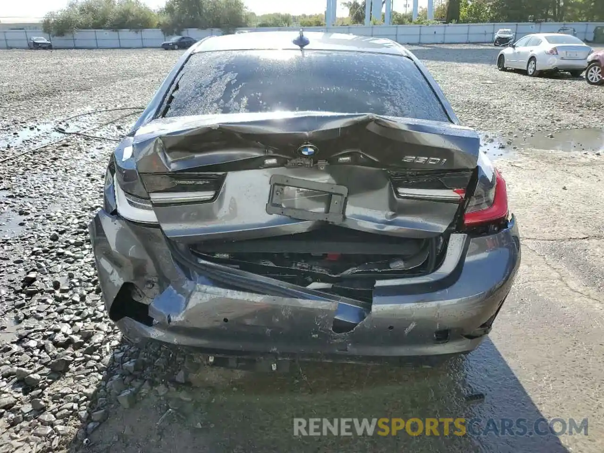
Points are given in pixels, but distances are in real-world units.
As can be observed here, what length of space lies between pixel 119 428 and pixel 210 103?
171 centimetres

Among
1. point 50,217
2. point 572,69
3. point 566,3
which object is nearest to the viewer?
point 50,217

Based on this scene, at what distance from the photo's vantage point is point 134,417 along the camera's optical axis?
213 cm

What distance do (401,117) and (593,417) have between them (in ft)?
5.81

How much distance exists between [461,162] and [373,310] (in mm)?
686

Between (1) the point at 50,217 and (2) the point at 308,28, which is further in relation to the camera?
(2) the point at 308,28

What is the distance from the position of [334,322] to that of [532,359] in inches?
57.4

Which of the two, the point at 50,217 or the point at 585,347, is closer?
the point at 585,347

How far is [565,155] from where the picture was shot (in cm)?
662

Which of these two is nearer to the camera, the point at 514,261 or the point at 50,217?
the point at 514,261

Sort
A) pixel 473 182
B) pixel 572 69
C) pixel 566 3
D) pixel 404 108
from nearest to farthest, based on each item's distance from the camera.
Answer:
1. pixel 473 182
2. pixel 404 108
3. pixel 572 69
4. pixel 566 3

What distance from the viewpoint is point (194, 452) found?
6.44 ft

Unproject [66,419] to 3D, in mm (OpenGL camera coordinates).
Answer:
(-1088, -892, -2115)

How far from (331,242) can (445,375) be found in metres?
1.09

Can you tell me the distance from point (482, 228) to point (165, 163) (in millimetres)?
1356

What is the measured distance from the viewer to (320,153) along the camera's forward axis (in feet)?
5.82

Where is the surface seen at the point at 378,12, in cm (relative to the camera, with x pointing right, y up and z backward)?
(1080, 3019, -6450)

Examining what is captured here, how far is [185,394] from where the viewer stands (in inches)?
89.7

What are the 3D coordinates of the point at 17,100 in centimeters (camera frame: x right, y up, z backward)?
(-718, 319, -1156)

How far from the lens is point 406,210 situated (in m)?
1.88

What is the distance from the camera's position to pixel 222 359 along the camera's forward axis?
80.0 inches

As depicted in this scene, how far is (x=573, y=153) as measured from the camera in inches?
265

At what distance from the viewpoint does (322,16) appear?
77.3 meters
